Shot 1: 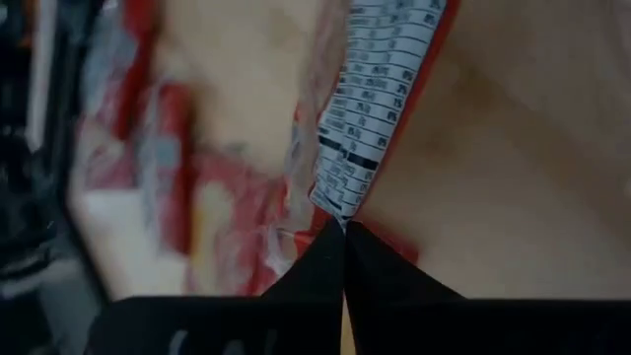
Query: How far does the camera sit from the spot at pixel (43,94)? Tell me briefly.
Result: Roughly 41.9 cm from the viewpoint.
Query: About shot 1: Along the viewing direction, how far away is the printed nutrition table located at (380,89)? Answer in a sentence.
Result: It's about 9.2 cm away.
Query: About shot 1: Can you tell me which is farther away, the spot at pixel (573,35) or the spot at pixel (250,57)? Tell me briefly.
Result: Farther: the spot at pixel (250,57)
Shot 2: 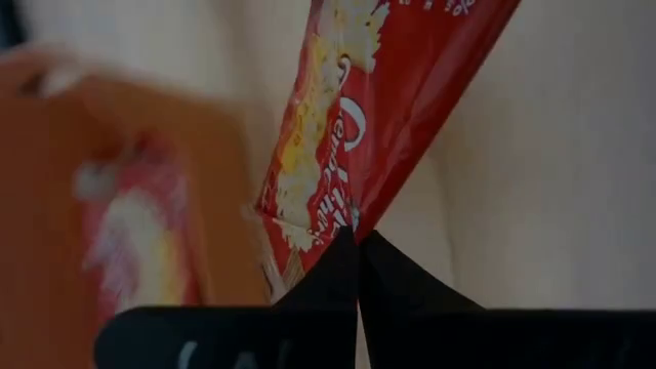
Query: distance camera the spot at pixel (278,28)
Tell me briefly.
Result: Roughly 22.0 cm.
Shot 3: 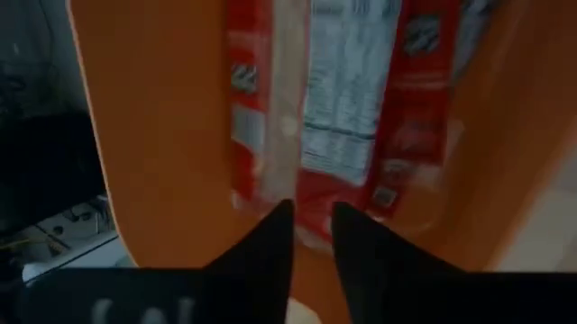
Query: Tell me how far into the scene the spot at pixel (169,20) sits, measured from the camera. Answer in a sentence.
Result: Its depth is about 15.7 cm.
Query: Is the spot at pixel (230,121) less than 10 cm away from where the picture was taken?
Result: No
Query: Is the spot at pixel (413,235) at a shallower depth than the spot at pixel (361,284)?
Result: No
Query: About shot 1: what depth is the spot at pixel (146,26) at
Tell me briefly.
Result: Maybe 27.2 cm.
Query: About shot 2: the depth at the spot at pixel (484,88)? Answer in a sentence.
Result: Its depth is about 17.9 cm.
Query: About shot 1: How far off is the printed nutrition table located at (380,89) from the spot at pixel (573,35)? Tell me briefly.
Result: Approximately 8.0 cm.
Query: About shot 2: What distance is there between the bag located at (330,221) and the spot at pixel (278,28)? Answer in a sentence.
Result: It comes to 16.1 cm.
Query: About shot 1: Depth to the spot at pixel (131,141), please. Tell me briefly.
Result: About 32.1 cm from the camera.
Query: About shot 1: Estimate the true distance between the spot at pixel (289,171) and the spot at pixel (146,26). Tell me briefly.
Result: 19.7 cm or so.
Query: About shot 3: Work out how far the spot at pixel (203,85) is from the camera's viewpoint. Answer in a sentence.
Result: It's 18.6 cm away.
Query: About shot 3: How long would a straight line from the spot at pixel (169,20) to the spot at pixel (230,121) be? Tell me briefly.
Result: 7.5 cm
